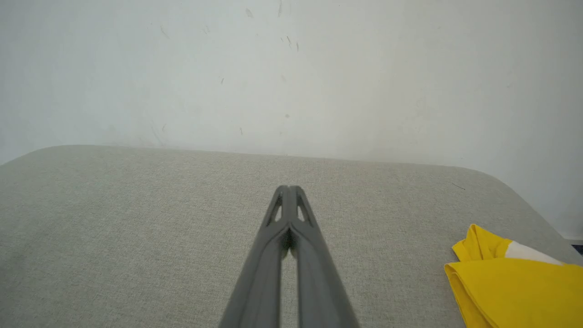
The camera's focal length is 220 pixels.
[request] Need the farther of pixel (74,276) and pixel (281,120) from the camera.
A: pixel (74,276) B: pixel (281,120)
[reply] B
[request] depth from camera for pixel (415,88)
A: 0.277m B: 0.160m C: 0.482m D: 0.838m
[reply] C
[request] How far do you reckon pixel (281,120) is from pixel (340,212)?
A: 0.335m B: 0.560m
[reply] A
[request] Who's closer to the camera, pixel (495,184) or pixel (385,237)?
A: pixel (385,237) B: pixel (495,184)
[reply] A
